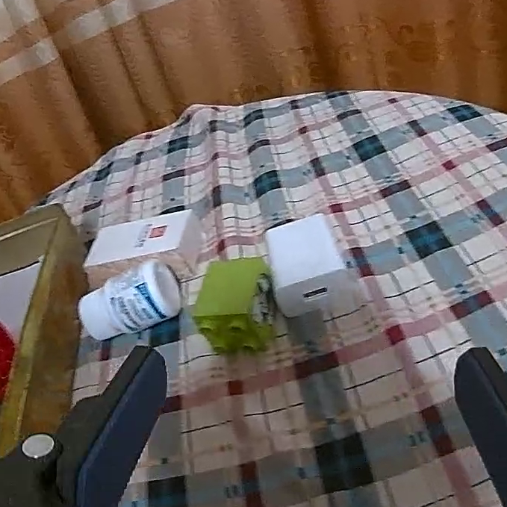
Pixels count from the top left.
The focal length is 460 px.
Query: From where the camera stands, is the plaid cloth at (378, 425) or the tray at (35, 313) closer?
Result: plaid cloth
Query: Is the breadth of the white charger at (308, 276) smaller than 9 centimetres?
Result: Yes.
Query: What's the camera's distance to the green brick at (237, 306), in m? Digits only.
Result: 0.214
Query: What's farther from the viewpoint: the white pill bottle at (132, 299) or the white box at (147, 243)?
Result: white box
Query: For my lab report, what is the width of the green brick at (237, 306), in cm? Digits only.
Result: 4.2
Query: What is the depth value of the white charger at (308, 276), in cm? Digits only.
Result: 23.1
